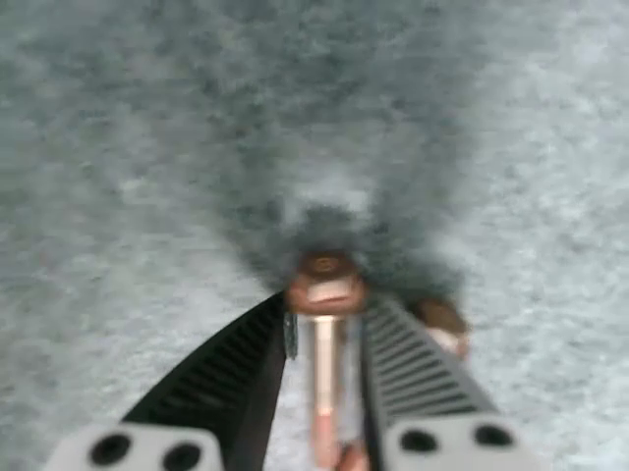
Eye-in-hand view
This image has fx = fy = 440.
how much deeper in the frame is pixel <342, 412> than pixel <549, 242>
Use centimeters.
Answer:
2.9 centimeters.
